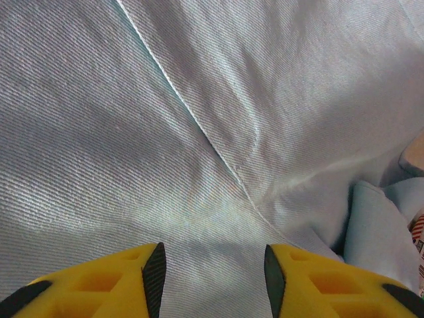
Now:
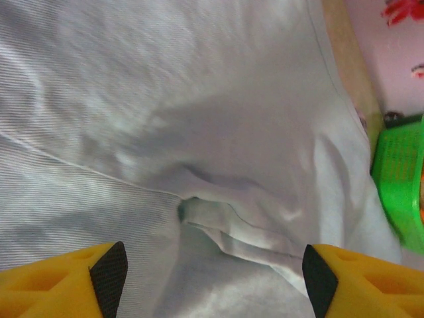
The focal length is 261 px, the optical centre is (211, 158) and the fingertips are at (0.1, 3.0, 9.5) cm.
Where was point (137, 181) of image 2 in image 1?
[283, 231]
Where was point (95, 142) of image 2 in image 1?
[272, 189]
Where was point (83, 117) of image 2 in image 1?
[278, 167]
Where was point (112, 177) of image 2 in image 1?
[267, 221]
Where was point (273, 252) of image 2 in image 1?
out of view
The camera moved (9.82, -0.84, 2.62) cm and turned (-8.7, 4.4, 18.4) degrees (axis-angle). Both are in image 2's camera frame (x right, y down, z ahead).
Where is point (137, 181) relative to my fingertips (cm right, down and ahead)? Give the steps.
Same point in image 1: (283, 231)
Lens distortion: small
With the camera's turn undone = (283, 231) rotated by (8.7, -4.4, -18.4) degrees = (273, 167)
Disparity in x = 273 - 137 = 136 px
Pixels from centre = 273 - 211 = 62 px
Depth = (focal length * move right - pixels from centre * move ahead) / disparity = (261 * 9.82 - 62 * 2.62) / 136 = (2563.02 - 162.44) / 136 = 2400.58 / 136 = 17.7 cm
Right of the camera = (x - centre x) * depth / focal length = (137 - 211) * 17.7 / 261 = -5.0 cm
Down from the camera = (y - centre y) * depth / focal length = (181 - 158) * 17.7 / 261 = 1.6 cm
Offset = (right, down, depth) - fingertips = (-5.0, 1.6, 17.7) - (0.1, 3.0, 9.5) = (-5.1, -1.4, 8.2) cm
Would the fingertips close on that exact spot? no
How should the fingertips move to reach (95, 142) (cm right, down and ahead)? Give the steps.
Same point in image 1: (272, 189)
Lens distortion: small
With the camera's turn undone = (272, 189) rotated by (8.7, -4.4, -18.4) degrees = (252, 132)
Disparity in x = 252 - 95 = 157 px
Pixels from centre = 252 - 211 = 41 px
Depth = (focal length * move right - pixels from centre * move ahead) / disparity = (261 * 9.82 - 41 * 2.62) / 157 = (2563.02 - 107.42) / 157 = 2455.6 / 157 = 15.6 cm
Right of the camera = (x - centre x) * depth / focal length = (95 - 211) * 15.6 / 261 = -6.9 cm
Down from the camera = (y - centre y) * depth / focal length = (142 - 158) * 15.6 / 261 = -1.0 cm
Offset = (right, down, depth) - fingertips = (-6.9, -1.0, 15.6) - (0.1, 3.0, 9.5) = (-7.0, -4.0, 6.1) cm
Would the fingertips close on that exact spot? no
